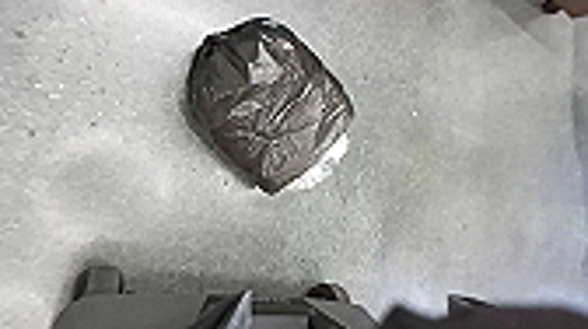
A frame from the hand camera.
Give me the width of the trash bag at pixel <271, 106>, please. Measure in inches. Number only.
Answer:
14.2
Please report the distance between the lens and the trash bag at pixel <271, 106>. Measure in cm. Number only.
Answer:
63.9
